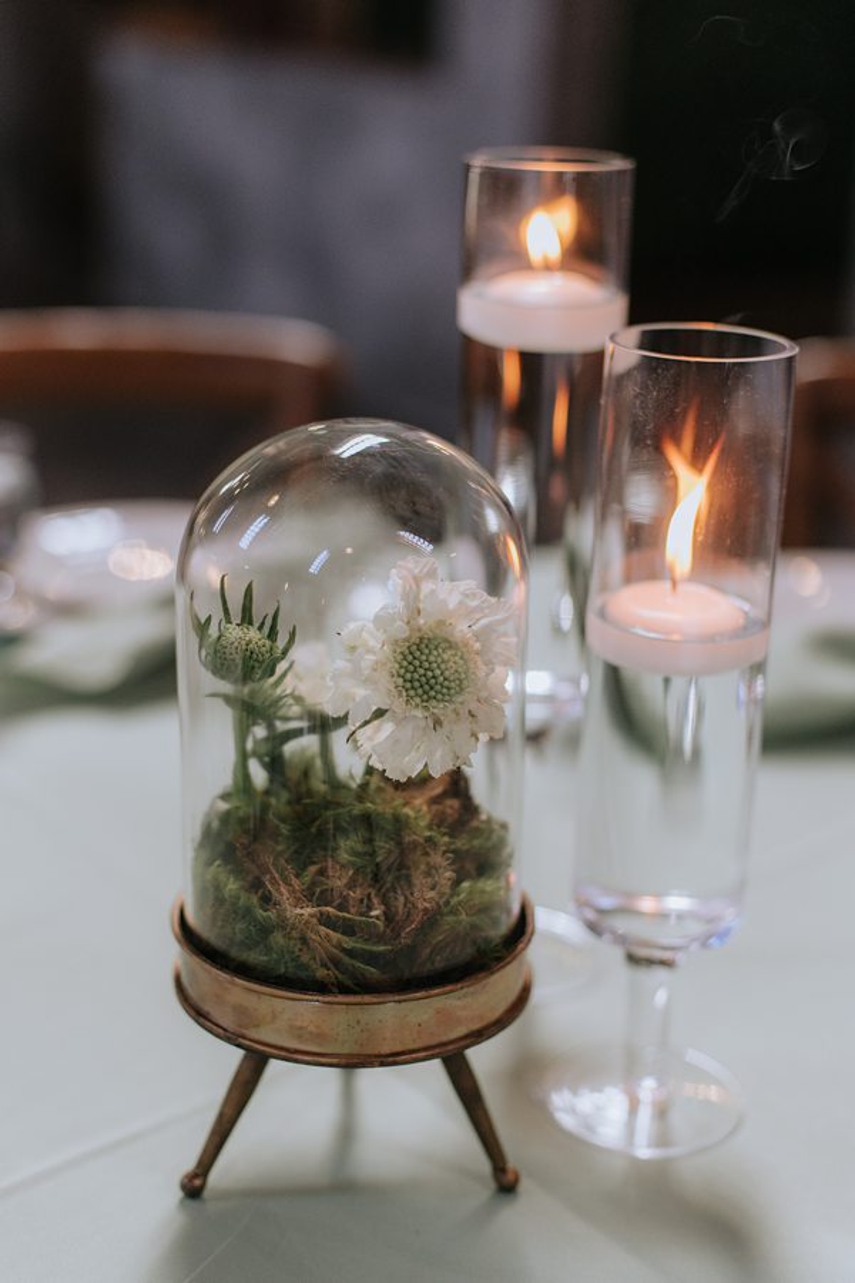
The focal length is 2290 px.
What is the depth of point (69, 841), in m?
1.05
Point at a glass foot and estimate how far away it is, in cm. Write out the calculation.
Location: (646, 1106)
Endpoints: (539, 1096), (741, 1109)
Apparent size = √((741 − 539)² + (1109 − 1096)²) = 202 px
Physical size ≈ 7.7 cm
Depth = focal length × physical size ÷ apparent size = 2290 × 7.7 ÷ 202 = 87.3 cm
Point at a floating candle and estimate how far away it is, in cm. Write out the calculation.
Location: (674, 629)
Endpoints: (587, 622), (767, 637)
Apparent size = √((767 − 587)² + (637 − 622)²) = 181 px
Physical size ≈ 6.5 cm
Depth = focal length × physical size ÷ apparent size = 2290 × 6.5 ÷ 181 = 82.2 cm
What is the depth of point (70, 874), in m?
1.02
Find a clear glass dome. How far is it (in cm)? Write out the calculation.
Location: (352, 710)
Endpoints: (348, 988), (352, 419)
Apparent size = √((352 − 348)² + (988 − 419)²) = 569 px
Physical size ≈ 19.8 cm
Depth = focal length × physical size ÷ apparent size = 2290 × 19.8 ÷ 569 = 79.7 cm
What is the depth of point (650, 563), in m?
0.84
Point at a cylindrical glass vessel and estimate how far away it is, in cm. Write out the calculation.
Location: (674, 700)
Endpoints: (640, 1156), (703, 330)
Apparent size = √((703 − 640)² + (1156 − 330)²) = 828 px
Physical size ≈ 30.1 cm
Depth = focal length × physical size ÷ apparent size = 2290 × 30.1 ÷ 828 = 83.2 cm
